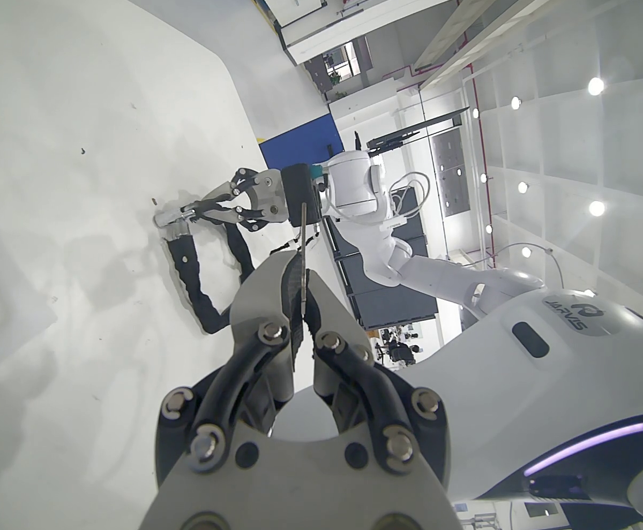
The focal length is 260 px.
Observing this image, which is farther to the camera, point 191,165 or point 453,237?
point 453,237

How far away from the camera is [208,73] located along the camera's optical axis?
56.8cm

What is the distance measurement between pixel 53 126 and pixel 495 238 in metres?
7.109

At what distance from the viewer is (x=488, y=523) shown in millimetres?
3664

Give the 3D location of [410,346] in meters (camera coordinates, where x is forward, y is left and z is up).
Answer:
(5.933, -2.058, -1.872)

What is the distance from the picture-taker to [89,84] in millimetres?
258

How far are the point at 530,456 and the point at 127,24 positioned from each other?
0.789m

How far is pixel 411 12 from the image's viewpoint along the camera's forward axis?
431.3 cm

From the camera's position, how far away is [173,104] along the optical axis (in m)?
0.409

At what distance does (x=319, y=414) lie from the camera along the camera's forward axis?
433 mm

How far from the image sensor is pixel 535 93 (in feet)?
12.641

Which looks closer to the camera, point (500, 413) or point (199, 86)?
point (500, 413)

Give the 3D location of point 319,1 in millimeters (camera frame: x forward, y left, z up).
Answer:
(4393, 20, 4668)

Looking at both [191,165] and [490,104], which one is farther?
[490,104]

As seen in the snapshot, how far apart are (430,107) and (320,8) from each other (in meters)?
3.152

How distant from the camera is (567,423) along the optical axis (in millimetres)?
268

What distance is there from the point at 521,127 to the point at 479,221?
2.241 meters

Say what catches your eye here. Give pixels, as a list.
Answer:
- thin metal key (303, 235)
